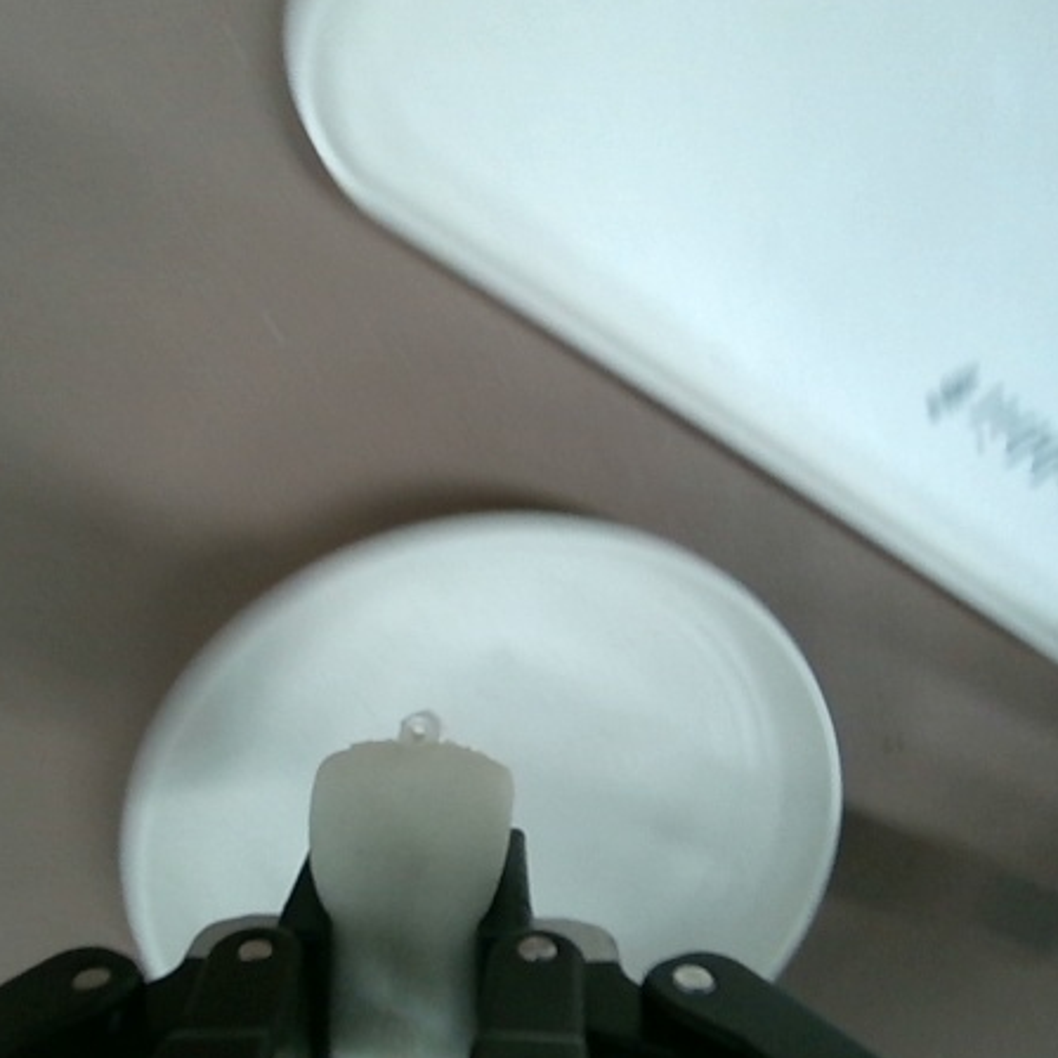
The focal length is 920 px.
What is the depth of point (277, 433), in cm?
22.5
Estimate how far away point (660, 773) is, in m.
0.263
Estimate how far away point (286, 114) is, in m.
0.203
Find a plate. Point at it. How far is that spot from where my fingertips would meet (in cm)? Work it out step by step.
Where the fingertips would meet: at (417, 918), depth ≈ 16.4 cm
Plate: at (579, 650), depth ≈ 24.5 cm
Ahead = object depth - fingertip depth = 24.5 - 16.4 = 8.1 cm
Right of the fingertips ≈ 3.8 cm
Down from the fingertips ≈ -4.1 cm
Total distance = √(ahead² + right² + down²) = √(8.1² + 3.8² + (-4.1)²) = 9.8 cm
